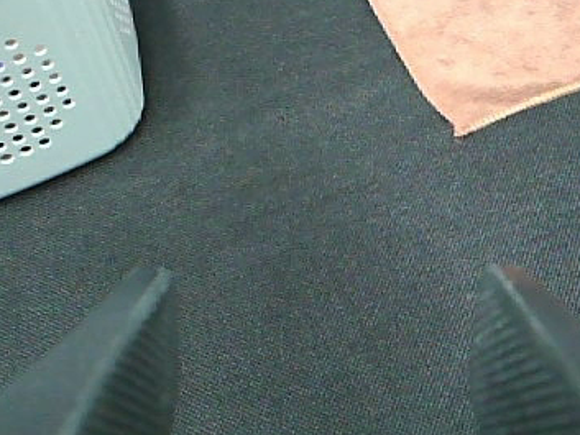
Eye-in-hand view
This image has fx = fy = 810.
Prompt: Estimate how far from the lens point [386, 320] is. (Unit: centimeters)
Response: It's about 39cm away.

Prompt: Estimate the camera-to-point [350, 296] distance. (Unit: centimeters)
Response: I'd say 40cm.

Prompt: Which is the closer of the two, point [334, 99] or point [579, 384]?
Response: Point [579, 384] sits closer.

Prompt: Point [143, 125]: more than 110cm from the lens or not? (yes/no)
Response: no

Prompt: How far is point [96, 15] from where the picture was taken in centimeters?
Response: The depth is 39cm.

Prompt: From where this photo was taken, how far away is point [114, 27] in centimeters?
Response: Roughly 41cm from the viewpoint.

